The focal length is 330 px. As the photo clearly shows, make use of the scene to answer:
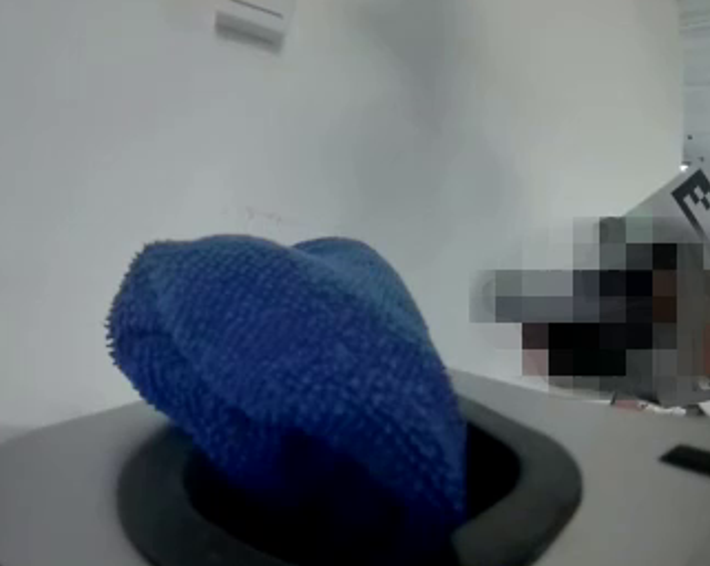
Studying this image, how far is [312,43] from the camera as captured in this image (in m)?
0.359

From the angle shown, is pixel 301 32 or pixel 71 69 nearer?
pixel 71 69

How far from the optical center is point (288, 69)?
35.9 centimetres

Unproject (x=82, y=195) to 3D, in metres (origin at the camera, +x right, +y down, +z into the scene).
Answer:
(-0.310, -0.084, 0.303)

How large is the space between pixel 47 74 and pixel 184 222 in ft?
0.797

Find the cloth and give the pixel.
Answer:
[288, 370]

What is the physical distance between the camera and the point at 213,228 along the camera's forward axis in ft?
1.264

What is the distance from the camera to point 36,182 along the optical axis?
273 mm

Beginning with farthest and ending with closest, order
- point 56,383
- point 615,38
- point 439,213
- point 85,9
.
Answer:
point 615,38
point 439,213
point 56,383
point 85,9

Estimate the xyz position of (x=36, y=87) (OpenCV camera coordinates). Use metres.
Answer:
(-0.360, -0.197, 0.236)

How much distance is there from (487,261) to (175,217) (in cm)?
54.0

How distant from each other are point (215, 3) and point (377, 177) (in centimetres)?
32.2

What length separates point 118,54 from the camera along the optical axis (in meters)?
0.265

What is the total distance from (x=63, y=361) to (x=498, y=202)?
736 millimetres

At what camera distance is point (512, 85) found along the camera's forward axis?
1.756ft

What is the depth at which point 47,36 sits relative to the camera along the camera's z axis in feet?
0.717

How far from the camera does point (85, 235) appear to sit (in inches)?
12.56

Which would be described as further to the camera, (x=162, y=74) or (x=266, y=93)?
(x=266, y=93)
